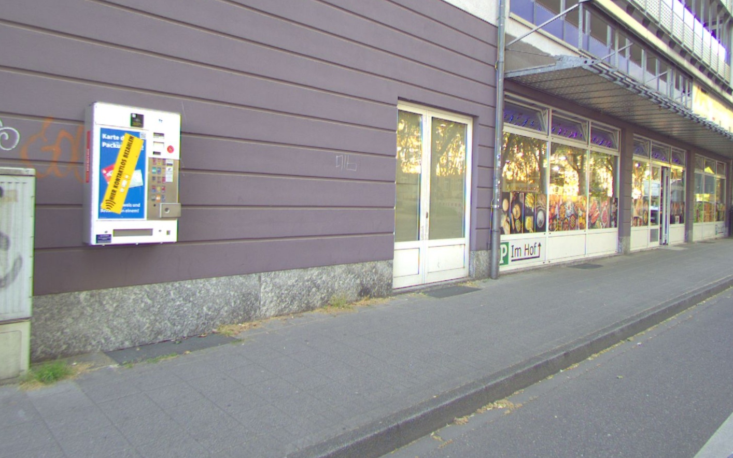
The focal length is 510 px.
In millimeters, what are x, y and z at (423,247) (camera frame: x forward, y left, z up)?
(7282, -793, -238)

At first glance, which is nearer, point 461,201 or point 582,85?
point 461,201

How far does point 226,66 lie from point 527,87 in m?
5.98

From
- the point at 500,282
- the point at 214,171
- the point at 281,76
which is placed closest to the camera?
the point at 214,171

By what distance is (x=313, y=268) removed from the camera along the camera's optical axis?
564 centimetres

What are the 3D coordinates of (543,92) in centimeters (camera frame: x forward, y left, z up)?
(934, -317, 238)

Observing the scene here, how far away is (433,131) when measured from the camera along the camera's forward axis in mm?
7293

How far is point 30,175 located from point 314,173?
2769mm

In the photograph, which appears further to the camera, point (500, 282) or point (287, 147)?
point (500, 282)

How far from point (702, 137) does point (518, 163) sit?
12.6 meters

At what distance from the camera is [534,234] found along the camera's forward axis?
9647 millimetres

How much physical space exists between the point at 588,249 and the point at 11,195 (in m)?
10.9

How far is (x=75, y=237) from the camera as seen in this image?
383cm

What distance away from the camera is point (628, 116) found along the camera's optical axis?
1243 cm

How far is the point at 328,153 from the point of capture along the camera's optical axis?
18.6 ft

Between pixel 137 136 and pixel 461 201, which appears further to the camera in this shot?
pixel 461 201

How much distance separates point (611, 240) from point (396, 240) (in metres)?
7.88

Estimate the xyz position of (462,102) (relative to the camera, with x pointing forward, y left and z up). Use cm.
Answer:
(756, -140, 178)

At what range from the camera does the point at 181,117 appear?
438cm

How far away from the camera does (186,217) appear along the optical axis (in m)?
4.49

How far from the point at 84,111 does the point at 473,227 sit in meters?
5.82

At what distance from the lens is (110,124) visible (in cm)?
372

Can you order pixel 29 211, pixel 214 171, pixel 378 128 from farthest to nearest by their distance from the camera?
pixel 378 128, pixel 214 171, pixel 29 211
